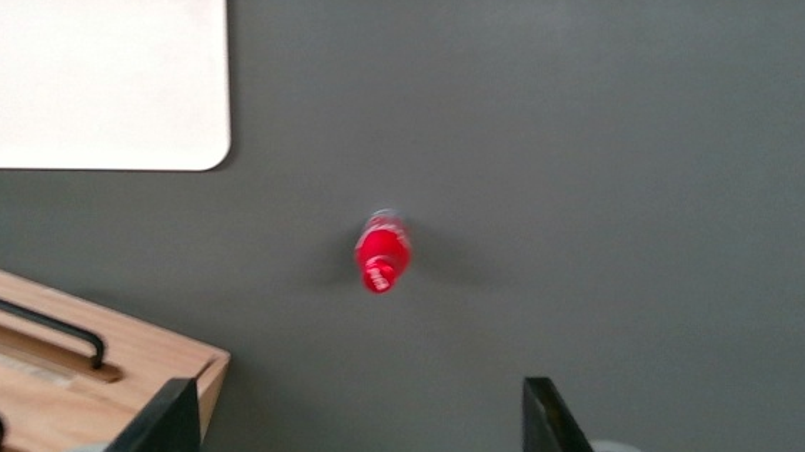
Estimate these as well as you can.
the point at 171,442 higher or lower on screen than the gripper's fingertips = lower
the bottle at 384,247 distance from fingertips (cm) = 36.1
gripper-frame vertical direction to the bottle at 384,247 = down
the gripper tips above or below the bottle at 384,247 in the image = below
